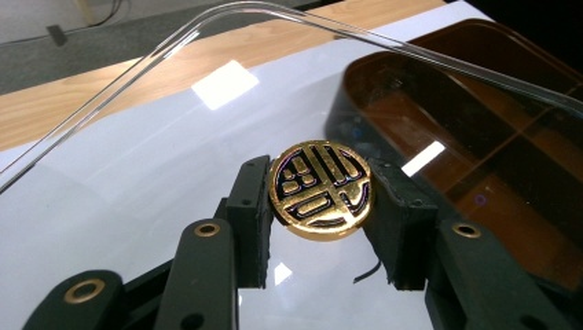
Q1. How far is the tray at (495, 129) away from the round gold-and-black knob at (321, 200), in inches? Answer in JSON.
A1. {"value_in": 10.4}

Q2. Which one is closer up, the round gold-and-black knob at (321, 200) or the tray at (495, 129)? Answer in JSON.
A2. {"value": "round gold-and-black knob"}

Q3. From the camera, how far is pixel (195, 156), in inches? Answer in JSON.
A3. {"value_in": 10.1}

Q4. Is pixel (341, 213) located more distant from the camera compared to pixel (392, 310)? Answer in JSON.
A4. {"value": false}

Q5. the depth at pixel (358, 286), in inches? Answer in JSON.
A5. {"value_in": 8.6}

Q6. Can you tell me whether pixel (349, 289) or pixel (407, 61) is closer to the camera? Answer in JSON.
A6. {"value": "pixel (349, 289)"}

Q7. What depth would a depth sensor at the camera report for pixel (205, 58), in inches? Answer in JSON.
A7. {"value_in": 13.8}

